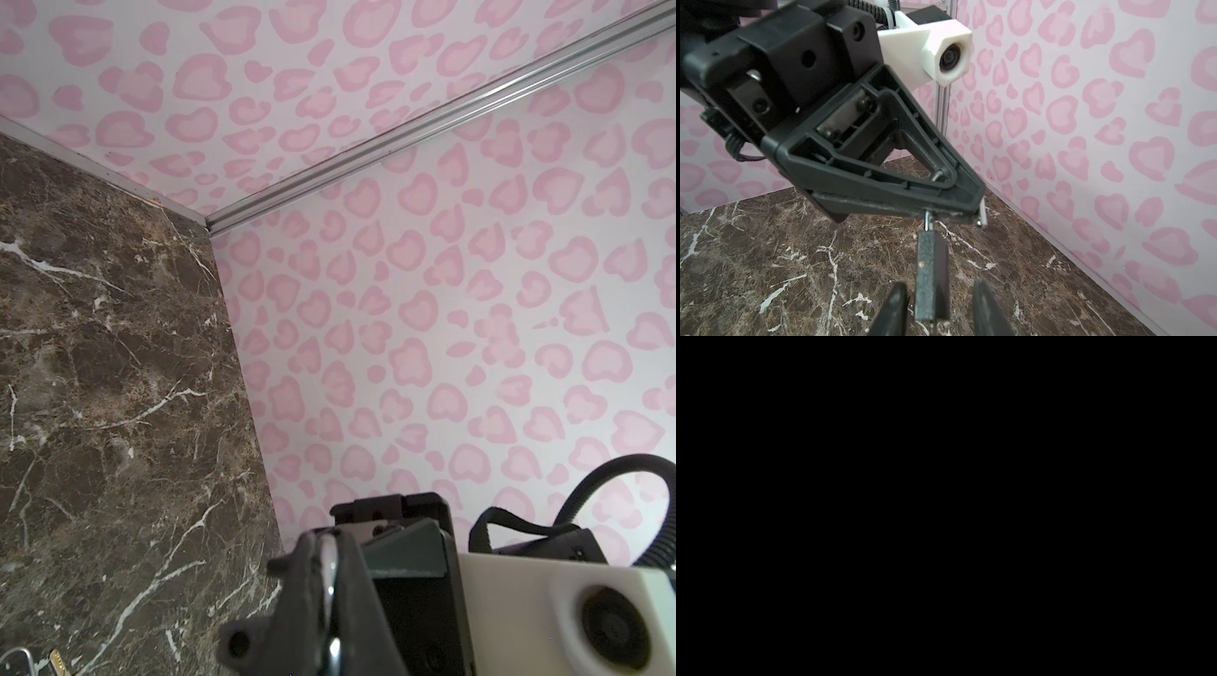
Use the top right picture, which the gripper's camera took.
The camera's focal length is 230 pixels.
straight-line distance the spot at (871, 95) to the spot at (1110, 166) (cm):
46.2
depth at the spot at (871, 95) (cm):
10.8
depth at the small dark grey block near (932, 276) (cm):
8.3
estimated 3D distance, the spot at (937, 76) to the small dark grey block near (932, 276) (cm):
13.1
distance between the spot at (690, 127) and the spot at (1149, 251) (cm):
93.3
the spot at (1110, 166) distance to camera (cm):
43.1
